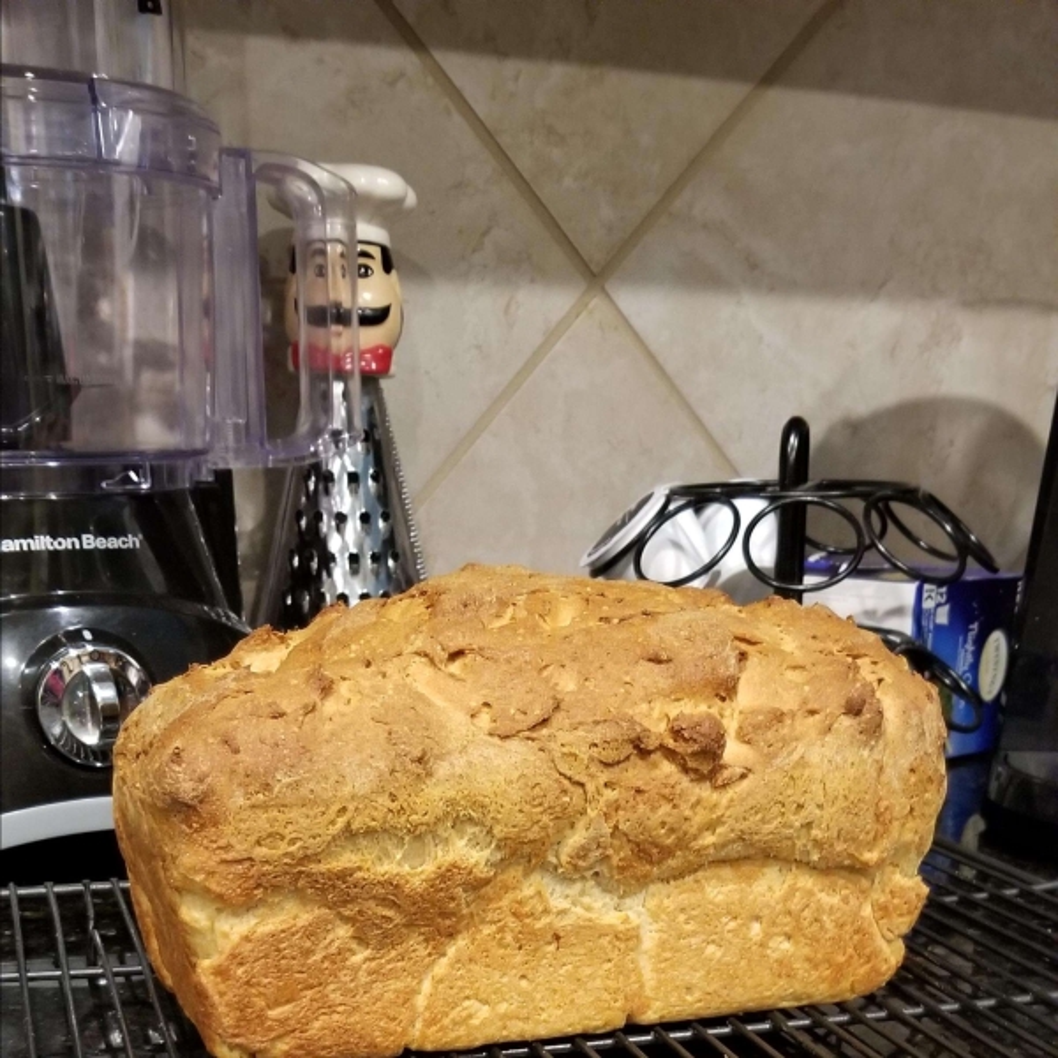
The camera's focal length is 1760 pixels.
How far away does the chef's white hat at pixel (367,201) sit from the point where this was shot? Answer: The estimated depth of the chef's white hat at pixel (367,201) from the camera is 787 mm.
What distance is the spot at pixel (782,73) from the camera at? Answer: In this image, the depth of the spot at pixel (782,73) is roughly 915 mm.
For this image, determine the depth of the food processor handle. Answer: Measured from the camera, the food processor handle is 759 mm away.
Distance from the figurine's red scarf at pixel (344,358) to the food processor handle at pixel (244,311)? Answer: The distance from the food processor handle at pixel (244,311) to the figurine's red scarf at pixel (344,358) is 48 mm.
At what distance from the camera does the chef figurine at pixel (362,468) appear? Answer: Measured from the camera, the chef figurine at pixel (362,468) is 788 mm away.
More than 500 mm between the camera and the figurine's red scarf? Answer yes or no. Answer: yes
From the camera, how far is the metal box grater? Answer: From where the picture was taken, the metal box grater is about 781 mm away.
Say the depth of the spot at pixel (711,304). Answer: Along the camera's viewing axis, the spot at pixel (711,304) is 921 mm out.
